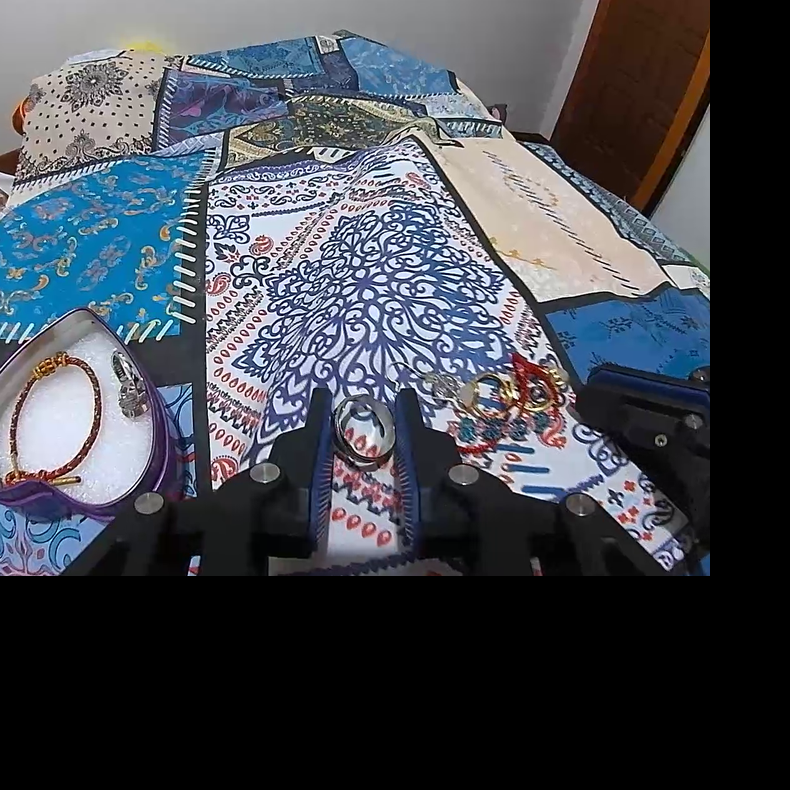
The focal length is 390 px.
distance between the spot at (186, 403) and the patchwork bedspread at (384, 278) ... 10.8 cm
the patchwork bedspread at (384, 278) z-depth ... 16.8 cm
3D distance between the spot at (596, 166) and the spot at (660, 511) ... 206.5 cm
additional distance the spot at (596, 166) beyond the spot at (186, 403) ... 148.0 cm
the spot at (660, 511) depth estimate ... 8.0 cm
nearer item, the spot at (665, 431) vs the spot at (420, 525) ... The spot at (420, 525)
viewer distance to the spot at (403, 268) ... 17.2 cm
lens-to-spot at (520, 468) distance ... 11.1 cm
